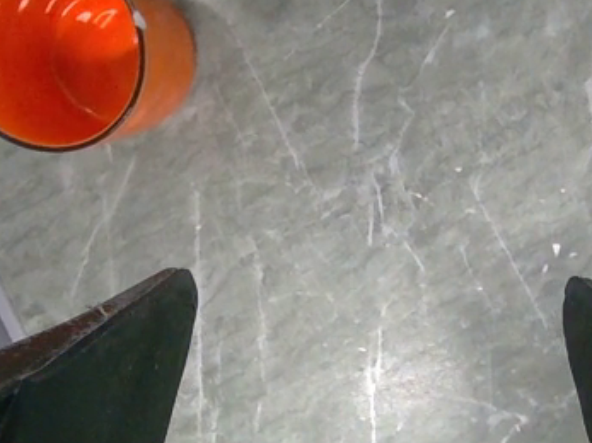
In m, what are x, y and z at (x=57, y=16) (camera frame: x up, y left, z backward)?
(0.109, 0.125, -0.367)

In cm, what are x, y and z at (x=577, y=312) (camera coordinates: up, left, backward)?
(-1.9, -5.9, -13.5)

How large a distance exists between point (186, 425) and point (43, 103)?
0.204 meters

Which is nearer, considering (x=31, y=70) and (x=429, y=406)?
(x=31, y=70)

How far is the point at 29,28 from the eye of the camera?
0.352m

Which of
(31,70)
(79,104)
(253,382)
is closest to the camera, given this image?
(31,70)

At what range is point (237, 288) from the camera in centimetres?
39.7

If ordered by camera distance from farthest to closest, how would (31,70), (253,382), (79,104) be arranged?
(253,382), (79,104), (31,70)

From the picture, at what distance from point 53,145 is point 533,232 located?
248 mm

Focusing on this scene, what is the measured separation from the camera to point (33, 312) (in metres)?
0.419

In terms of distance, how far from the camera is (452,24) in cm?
34.9

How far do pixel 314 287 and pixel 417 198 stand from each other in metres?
0.078

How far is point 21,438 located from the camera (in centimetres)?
8.7

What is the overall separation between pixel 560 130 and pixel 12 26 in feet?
0.931

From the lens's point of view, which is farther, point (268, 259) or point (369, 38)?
point (268, 259)

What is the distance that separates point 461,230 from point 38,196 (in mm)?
243

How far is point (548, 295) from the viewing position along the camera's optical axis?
1.211ft

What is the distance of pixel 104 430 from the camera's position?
0.364 ft

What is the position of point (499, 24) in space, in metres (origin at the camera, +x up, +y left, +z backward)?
(0.106, -0.109, -0.345)

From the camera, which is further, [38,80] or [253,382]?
[253,382]

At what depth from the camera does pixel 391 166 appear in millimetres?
369

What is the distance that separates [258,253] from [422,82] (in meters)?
0.134

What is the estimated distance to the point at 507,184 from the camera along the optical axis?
0.361m
